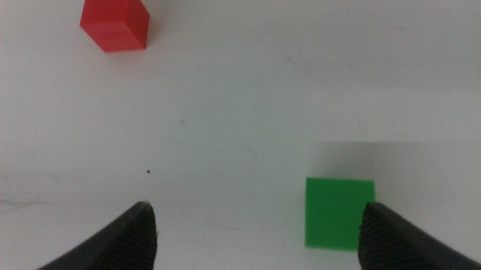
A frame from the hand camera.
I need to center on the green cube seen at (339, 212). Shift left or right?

right

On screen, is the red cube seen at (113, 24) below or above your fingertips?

above

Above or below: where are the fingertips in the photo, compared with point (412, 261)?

above

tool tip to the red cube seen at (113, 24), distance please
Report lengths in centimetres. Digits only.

29.6

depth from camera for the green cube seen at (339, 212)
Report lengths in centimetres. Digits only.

25.5

